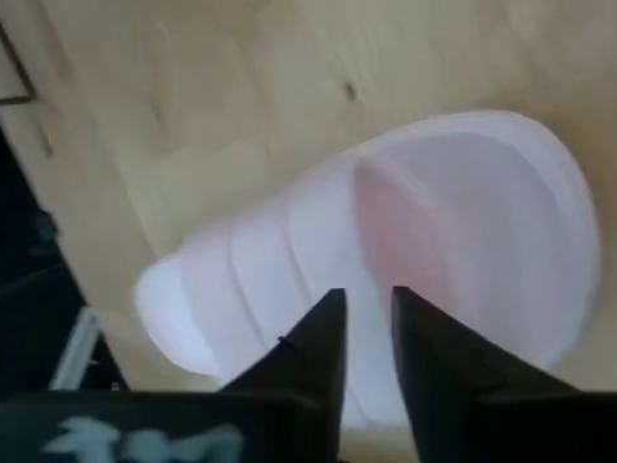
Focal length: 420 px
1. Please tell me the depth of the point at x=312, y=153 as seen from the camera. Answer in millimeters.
176 mm
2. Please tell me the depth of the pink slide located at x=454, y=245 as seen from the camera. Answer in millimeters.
135 mm
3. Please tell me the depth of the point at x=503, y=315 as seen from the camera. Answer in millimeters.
134 mm
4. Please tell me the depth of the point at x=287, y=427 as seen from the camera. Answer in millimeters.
35 mm
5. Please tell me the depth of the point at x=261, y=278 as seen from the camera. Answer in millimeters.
173 mm
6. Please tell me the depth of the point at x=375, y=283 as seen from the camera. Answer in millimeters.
146 mm
